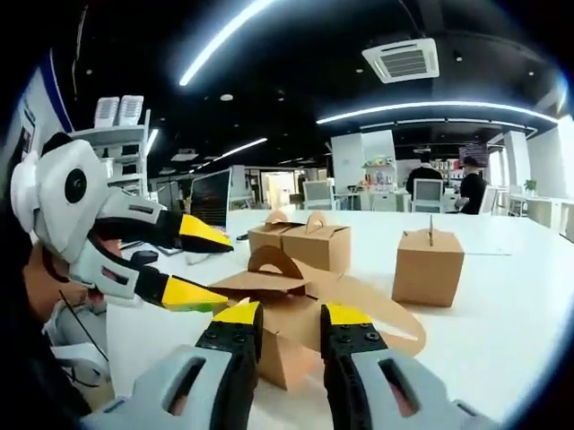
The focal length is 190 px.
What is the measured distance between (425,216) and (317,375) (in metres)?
0.893

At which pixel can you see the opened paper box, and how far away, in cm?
[295, 313], 11.9 cm

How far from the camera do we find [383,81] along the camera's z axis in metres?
1.970

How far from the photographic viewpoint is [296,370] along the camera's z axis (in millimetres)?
117

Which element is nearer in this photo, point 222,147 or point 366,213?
point 366,213

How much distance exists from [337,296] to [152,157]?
6132 mm

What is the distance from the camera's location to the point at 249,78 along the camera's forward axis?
224.2cm

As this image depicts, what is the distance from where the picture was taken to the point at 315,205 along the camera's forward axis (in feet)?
9.500

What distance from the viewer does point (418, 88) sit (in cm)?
209.5

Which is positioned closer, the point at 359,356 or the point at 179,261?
the point at 359,356

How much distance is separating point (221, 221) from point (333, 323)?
682 mm

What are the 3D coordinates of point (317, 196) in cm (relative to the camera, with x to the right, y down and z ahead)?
(39.6, -30.0, 288.1)

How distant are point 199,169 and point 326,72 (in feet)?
14.812

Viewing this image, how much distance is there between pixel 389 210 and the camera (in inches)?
110.52

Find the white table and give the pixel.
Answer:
[502,304]

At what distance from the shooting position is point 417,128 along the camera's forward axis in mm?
3999

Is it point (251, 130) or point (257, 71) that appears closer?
point (257, 71)

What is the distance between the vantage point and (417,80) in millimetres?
1878

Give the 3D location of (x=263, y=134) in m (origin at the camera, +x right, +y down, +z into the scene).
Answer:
(-0.731, -2.125, 4.581)
